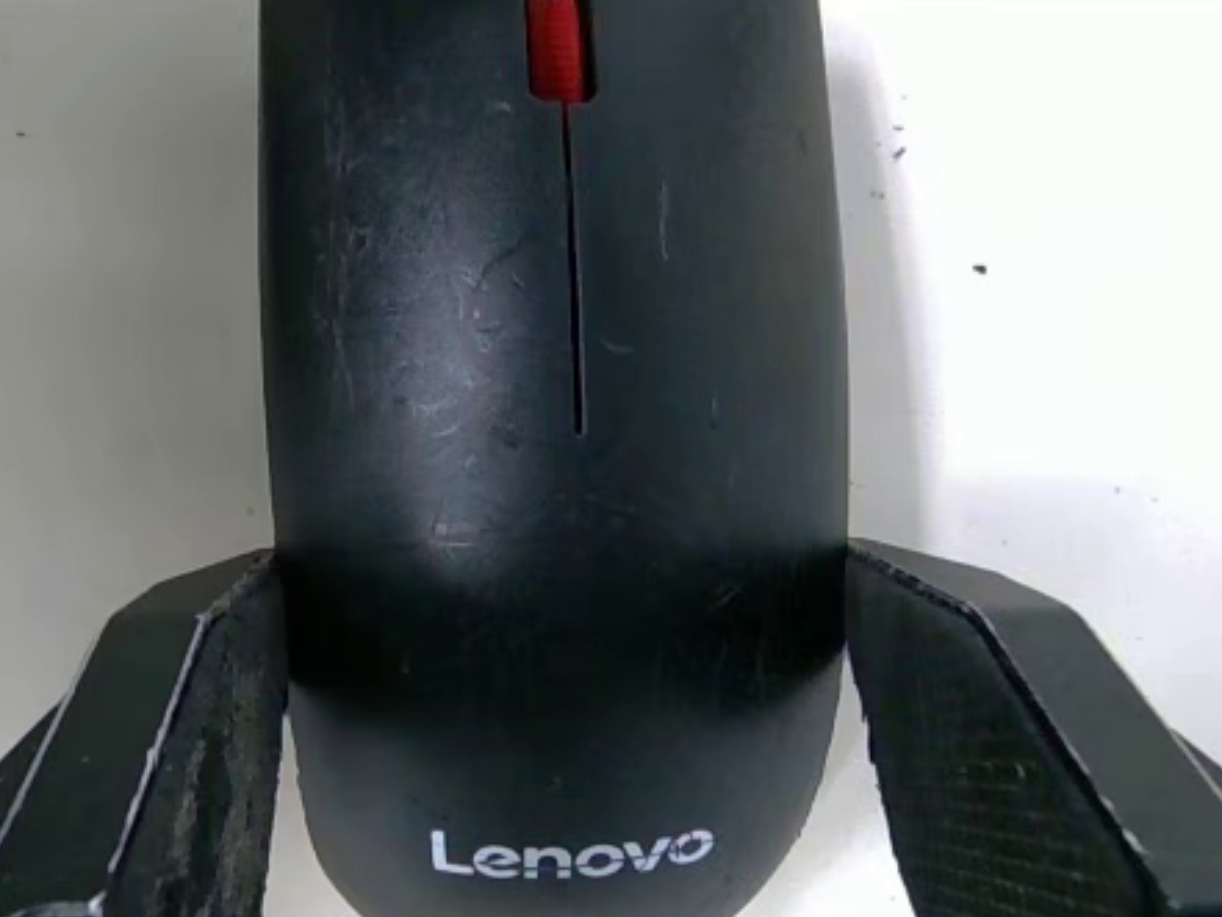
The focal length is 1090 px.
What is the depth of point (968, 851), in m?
0.077
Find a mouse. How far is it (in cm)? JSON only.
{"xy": [552, 289], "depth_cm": 9.5}
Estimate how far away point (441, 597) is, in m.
0.095
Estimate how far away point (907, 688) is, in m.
0.091
